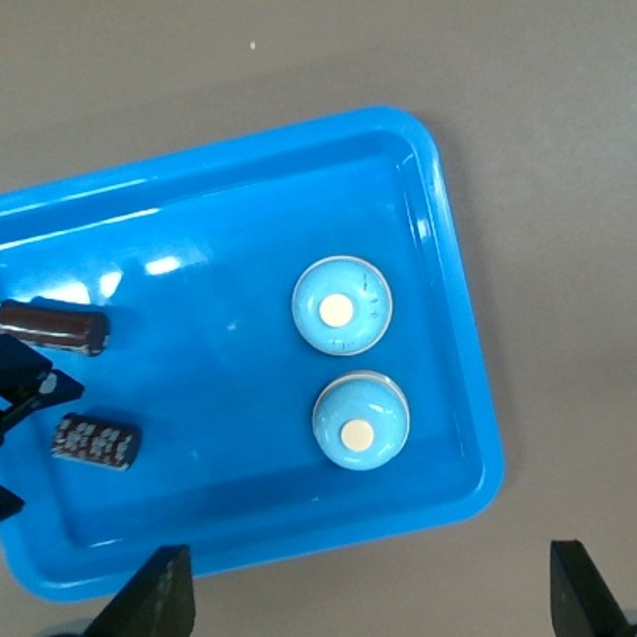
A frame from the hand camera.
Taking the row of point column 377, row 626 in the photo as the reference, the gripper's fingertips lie above it.
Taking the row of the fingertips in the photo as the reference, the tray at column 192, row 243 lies above it.
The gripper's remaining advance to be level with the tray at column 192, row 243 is 24.8 centimetres.
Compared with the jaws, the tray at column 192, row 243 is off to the left.
